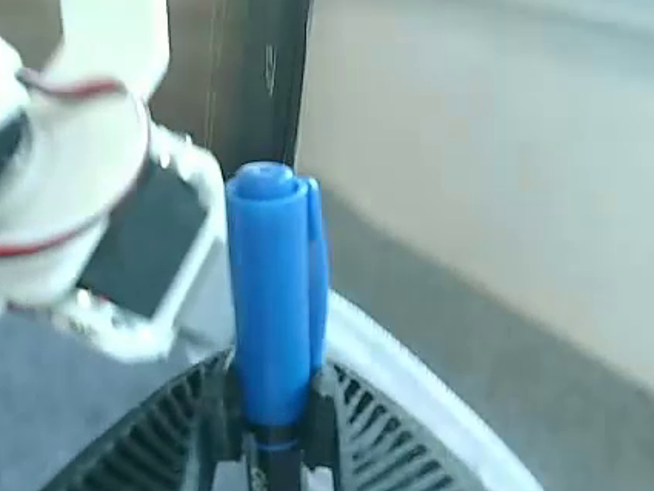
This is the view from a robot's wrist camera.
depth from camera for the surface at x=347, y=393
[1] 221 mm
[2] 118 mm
2
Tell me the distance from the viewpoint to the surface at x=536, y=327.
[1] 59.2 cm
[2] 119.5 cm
1
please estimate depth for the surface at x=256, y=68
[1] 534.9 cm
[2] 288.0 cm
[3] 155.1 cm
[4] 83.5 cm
4
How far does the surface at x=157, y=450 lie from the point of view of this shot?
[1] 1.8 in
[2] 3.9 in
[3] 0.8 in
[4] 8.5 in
2
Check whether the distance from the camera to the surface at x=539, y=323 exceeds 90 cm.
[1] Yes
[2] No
2
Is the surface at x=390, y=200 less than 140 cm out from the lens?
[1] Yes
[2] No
1
